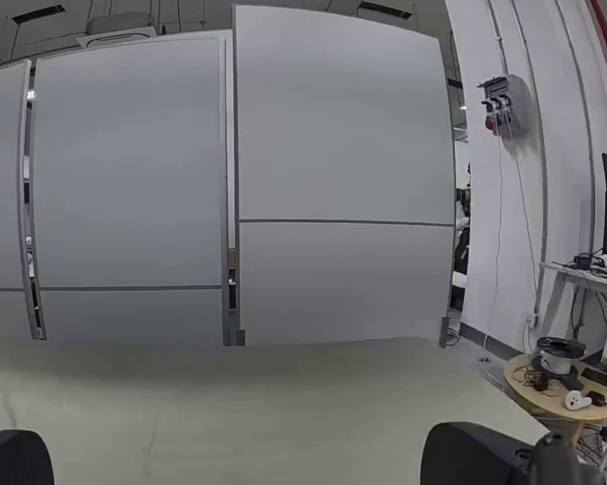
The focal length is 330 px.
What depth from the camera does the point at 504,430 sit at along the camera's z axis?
62.7 cm

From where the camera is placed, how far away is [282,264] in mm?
1512

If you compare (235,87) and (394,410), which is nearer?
(394,410)

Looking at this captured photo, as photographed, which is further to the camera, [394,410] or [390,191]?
[390,191]

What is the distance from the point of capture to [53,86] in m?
1.19

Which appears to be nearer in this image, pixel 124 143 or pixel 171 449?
pixel 171 449

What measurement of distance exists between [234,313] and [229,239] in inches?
13.80

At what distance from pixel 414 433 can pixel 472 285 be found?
6.733ft

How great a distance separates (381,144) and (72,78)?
5.095ft

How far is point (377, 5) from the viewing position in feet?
18.74

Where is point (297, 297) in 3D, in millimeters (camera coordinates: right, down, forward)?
(-27, 256, 1538)

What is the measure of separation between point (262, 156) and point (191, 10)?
5863mm

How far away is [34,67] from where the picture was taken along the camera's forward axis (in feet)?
3.83

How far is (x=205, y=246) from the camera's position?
144.5cm

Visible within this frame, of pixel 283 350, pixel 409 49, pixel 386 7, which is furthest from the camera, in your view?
pixel 386 7

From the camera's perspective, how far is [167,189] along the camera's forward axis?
54.52 inches

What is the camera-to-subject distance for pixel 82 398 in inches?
25.40

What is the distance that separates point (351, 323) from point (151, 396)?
1.10 metres

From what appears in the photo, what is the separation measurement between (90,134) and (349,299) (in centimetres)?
147.6

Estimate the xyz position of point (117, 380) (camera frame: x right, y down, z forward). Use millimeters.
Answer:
(-511, 387, 770)

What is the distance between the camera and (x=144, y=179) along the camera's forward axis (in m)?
1.35

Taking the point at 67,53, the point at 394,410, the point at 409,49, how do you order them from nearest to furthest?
the point at 394,410 → the point at 67,53 → the point at 409,49

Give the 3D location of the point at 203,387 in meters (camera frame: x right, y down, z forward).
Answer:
(-0.256, 0.389, 0.797)
